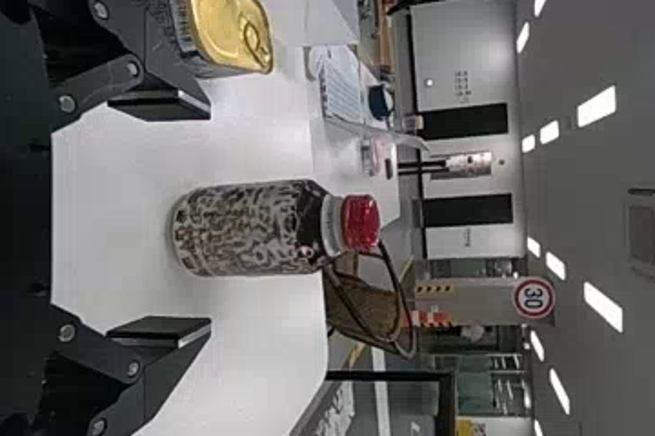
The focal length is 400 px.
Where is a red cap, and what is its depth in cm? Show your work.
Pixel: (361, 224)
Endpoints: (361, 197), (361, 249)
Apparent size = 249 - 197 = 52 px
Actual size ~ 3.5 cm
Depth = focal length * actual size / apparent size = 400 * 3.5 / 52 = 26.9 cm
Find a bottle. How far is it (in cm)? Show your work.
Pixel: (255, 229)
Endpoints: (171, 232), (378, 223)
Apparent size = sqrt((378 - 171)**2 + (232 - 223)**2) = 207 px
Actual size ~ 13.6 cm
Depth = focal length * actual size / apparent size = 400 * 13.6 / 207 = 26.3 cm
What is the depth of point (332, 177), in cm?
96.0
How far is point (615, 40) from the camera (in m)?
3.75
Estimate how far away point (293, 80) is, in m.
0.49
